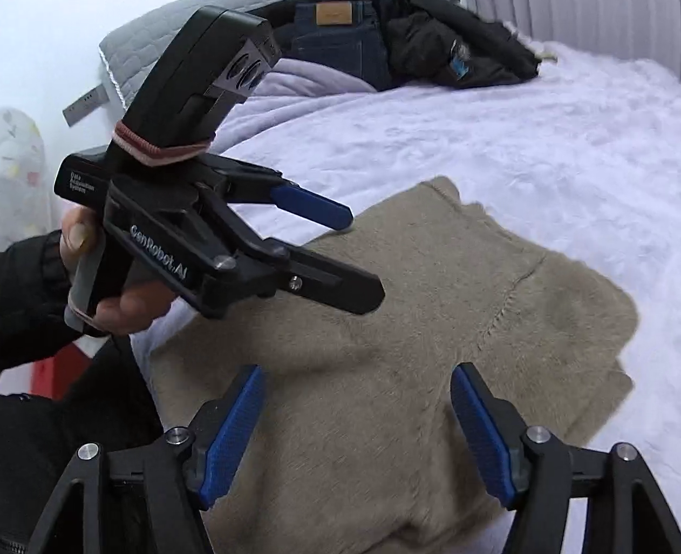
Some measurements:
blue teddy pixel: Not found.
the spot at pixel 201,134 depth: 13.4 cm.
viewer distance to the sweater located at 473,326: 16.8 cm.
